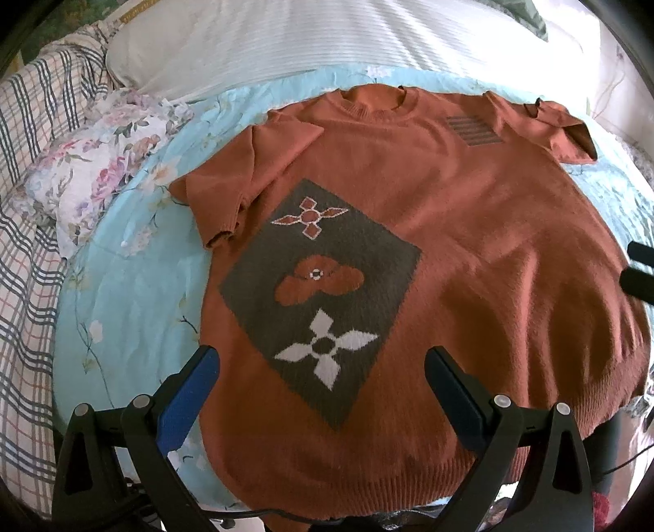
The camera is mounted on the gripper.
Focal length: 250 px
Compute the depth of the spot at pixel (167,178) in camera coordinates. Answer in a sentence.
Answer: The depth at the spot at pixel (167,178) is 43.1 cm.
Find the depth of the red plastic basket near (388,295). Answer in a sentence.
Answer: No red plastic basket in view, so I can't say.
